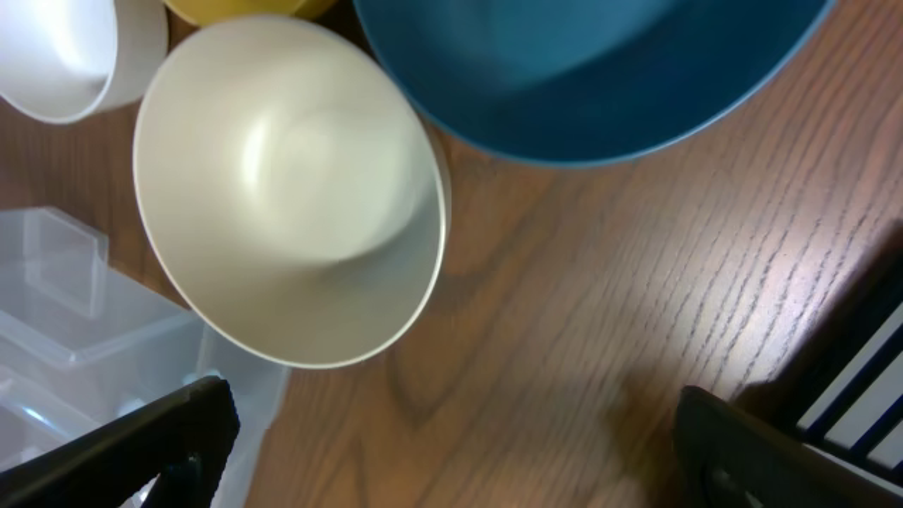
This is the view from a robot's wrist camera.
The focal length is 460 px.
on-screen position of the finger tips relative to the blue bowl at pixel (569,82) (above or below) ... below
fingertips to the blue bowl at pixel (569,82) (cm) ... 17.9
